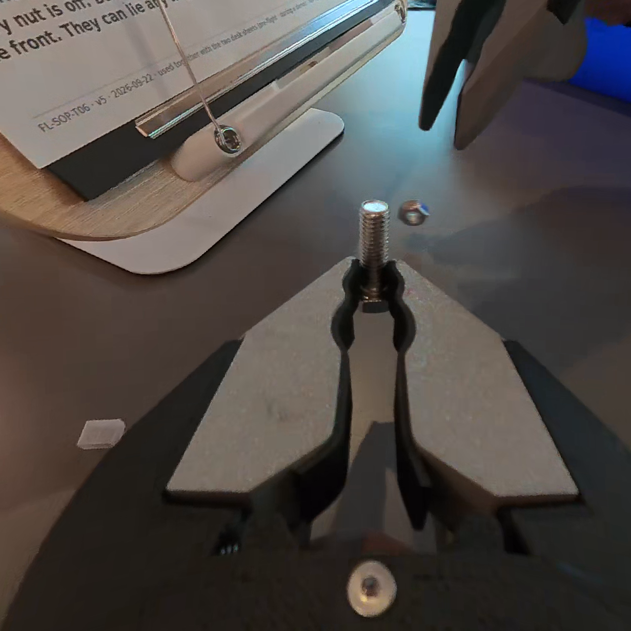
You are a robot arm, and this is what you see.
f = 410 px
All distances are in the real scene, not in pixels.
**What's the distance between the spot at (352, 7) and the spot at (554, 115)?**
I'd say 21.3 cm.

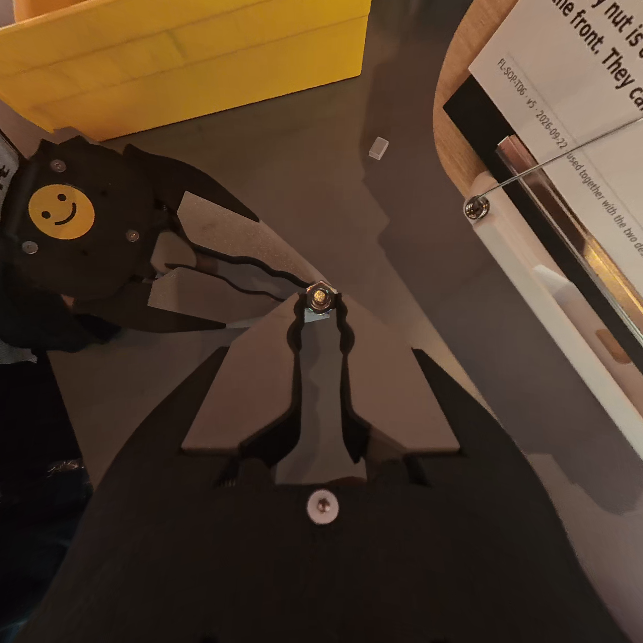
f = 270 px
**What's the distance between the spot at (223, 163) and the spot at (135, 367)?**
I'd say 21.0 cm.

